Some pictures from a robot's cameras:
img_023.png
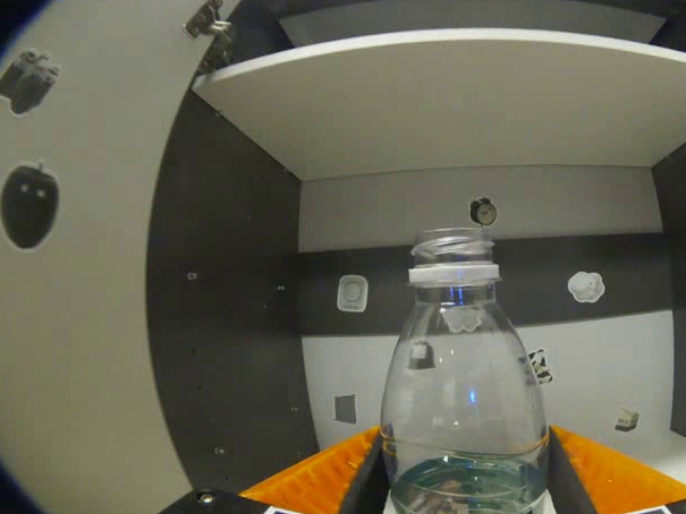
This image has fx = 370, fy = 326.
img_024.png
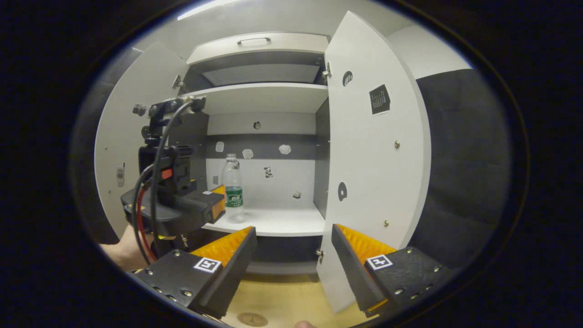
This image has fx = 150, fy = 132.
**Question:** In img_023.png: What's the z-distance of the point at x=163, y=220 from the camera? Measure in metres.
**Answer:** 0.236 m

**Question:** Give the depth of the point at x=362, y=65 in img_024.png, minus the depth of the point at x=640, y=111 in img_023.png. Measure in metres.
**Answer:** -0.085 m

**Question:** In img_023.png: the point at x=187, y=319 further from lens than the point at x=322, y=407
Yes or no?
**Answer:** no

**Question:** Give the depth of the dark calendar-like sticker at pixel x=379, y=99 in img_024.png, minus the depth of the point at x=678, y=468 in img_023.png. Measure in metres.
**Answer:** -0.055 m

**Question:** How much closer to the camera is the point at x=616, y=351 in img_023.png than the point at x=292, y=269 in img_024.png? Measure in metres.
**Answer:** 0.090 m

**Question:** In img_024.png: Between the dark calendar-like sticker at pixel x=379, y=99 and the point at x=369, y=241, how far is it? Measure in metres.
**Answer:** 0.183 m

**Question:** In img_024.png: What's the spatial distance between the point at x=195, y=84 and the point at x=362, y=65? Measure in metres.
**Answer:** 0.556 m

